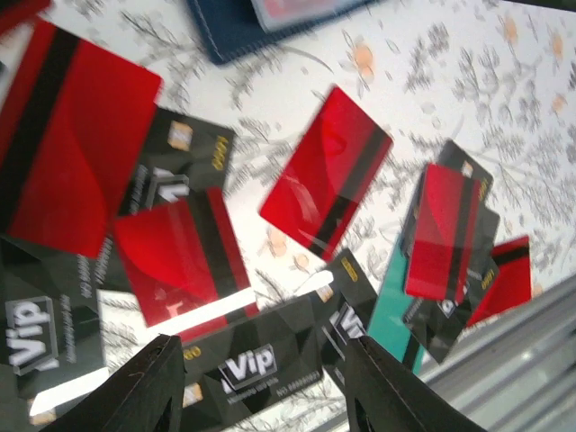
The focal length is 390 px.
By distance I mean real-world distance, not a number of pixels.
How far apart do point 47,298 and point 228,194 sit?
91mm

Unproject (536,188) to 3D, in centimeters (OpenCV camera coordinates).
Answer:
(19.4, -2.1, 31.7)

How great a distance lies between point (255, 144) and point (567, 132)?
280mm

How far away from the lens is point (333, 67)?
8.51 inches

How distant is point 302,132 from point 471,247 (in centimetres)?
15.4

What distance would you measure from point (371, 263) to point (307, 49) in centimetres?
12.7

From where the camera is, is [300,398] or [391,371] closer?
[391,371]

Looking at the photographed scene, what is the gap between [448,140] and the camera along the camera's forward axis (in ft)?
0.87

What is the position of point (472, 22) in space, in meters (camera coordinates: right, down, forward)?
(0.123, -0.129, 0.268)

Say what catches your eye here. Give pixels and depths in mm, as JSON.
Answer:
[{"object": "metal rail", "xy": [524, 334], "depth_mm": 320}, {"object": "black card", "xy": [284, 346], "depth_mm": 212}]

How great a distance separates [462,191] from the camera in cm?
27.2

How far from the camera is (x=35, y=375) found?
0.503 feet

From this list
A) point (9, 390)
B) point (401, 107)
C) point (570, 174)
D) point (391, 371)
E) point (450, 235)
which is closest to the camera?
point (391, 371)

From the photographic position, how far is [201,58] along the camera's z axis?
0.589 ft

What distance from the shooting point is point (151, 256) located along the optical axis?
0.17 meters

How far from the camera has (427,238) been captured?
0.26m

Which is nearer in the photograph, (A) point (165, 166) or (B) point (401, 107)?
(A) point (165, 166)

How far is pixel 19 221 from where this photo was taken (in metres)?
0.15
